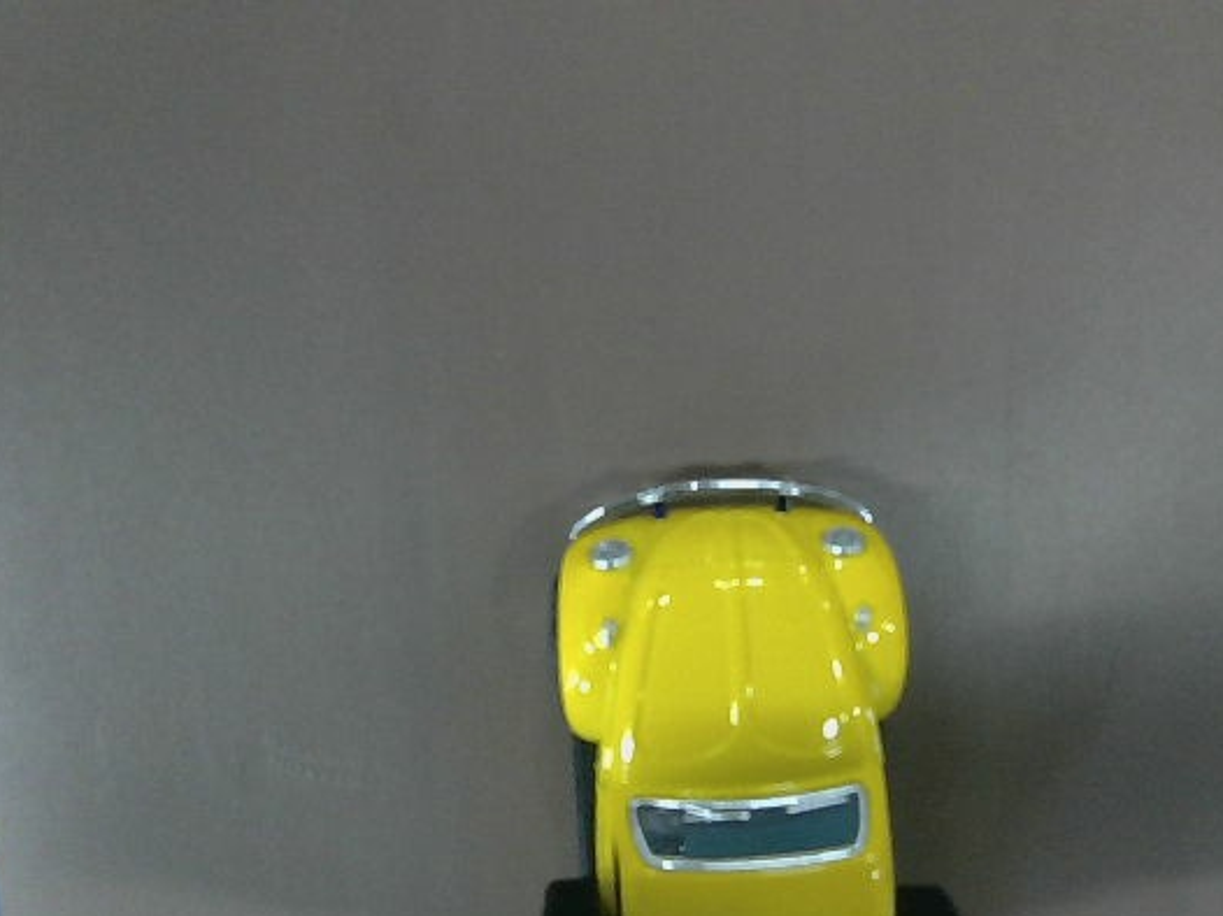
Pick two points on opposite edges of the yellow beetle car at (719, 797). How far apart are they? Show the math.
Real size ≈ 3.6 cm
Edge pixels: (594, 797), (887, 797)
Apparent size = 887 − 594 = 293 px
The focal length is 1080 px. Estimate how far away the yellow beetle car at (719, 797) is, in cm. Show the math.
Depth = focal length × real size / apparent size = 1080 × 3.6 / 293 = 13.3 cm
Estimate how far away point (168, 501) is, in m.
0.153
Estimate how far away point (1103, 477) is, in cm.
16.1
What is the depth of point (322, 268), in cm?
15.0
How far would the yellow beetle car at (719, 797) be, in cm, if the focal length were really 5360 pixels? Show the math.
Depth = focal length × real size / apparent size = 5360 × 3.6 / 293 = 65.9 cm
